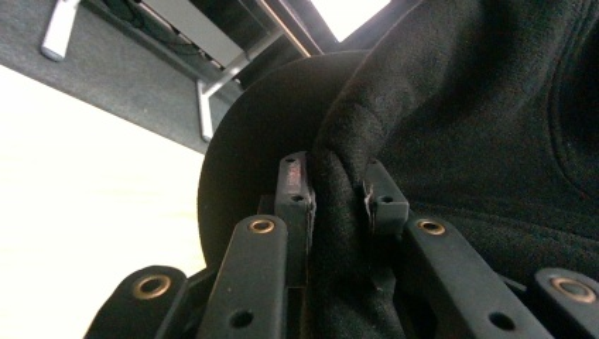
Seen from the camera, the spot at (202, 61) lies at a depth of two hundred three centimetres.
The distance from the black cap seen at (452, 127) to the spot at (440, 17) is five centimetres.
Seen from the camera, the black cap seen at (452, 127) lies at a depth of thirteen centimetres.
